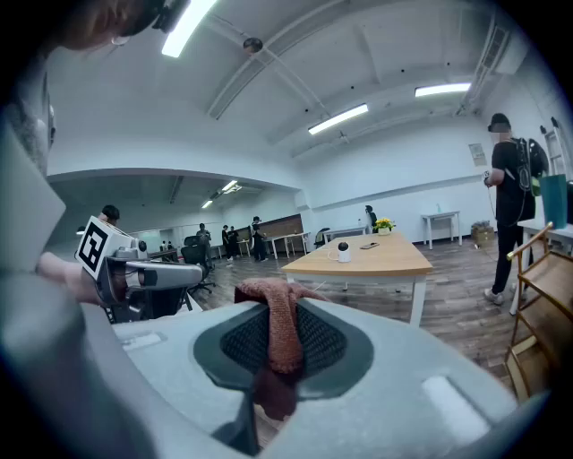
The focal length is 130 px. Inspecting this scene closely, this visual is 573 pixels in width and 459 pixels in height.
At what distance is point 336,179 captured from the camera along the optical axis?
3.617m

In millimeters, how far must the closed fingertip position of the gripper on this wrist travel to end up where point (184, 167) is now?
2365

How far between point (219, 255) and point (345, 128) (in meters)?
6.772

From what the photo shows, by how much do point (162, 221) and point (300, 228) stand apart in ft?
18.292

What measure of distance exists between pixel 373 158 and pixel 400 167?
717mm

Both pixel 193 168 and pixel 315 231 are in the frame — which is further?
pixel 315 231

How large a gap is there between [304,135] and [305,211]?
2190 millimetres

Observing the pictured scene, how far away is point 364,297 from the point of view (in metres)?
1.455

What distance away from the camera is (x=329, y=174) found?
3.710 m

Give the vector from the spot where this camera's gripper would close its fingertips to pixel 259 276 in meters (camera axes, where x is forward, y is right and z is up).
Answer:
(2.874, -0.664, -1.022)

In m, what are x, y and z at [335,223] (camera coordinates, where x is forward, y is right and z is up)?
(3.942, 1.417, 0.188)

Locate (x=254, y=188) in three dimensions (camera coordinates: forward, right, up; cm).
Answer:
(503.1, -130.3, 159.9)

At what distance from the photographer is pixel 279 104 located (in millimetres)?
2123

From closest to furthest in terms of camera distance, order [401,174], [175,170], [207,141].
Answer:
[175,170]
[207,141]
[401,174]

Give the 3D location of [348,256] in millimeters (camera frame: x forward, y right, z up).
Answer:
(716, 340, -152)

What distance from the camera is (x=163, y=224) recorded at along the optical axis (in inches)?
171.84

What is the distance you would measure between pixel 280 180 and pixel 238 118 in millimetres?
1709

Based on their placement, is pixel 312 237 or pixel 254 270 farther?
pixel 312 237

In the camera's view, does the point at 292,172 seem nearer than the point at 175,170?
No

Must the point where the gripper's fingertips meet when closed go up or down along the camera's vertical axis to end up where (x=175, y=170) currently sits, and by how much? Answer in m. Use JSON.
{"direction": "up", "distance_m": 0.913}

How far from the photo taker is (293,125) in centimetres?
271.7

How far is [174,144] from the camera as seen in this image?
1467mm

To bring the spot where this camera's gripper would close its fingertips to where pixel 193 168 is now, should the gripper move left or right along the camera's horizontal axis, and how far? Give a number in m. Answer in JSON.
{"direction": "left", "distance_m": 1.442}

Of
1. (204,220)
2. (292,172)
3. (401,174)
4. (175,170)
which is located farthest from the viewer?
(204,220)

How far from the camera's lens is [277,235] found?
5190mm

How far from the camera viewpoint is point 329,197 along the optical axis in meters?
3.822

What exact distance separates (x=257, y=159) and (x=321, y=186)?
2060mm
